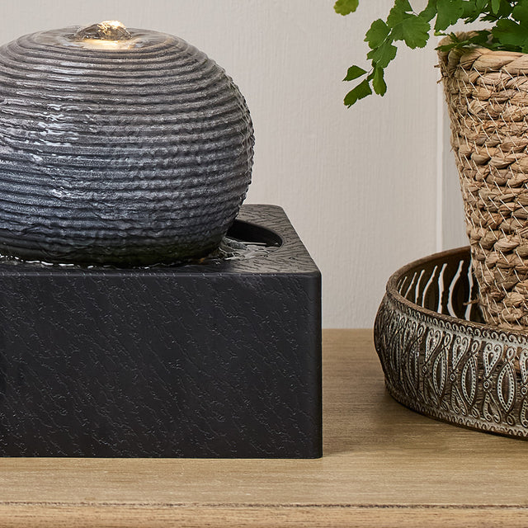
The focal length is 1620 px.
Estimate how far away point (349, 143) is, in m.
1.14
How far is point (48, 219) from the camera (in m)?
0.83
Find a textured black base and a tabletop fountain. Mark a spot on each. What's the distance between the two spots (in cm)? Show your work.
Textured black base: at (102, 350), depth: about 83.6 cm
Tabletop fountain: at (100, 268), depth: about 84.6 cm
Offset across the image: about 4.1 cm
Depth offset = 84.6 - 83.6 = 1.0 cm
Straight-line distance = sqrt(offset across the image^2 + depth offset^2) = sqrt(4.1^2 + 1.0^2) = 4.2 cm
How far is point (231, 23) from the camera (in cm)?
112.7
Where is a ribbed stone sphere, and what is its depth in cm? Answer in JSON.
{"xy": [99, 148], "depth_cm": 82.6}
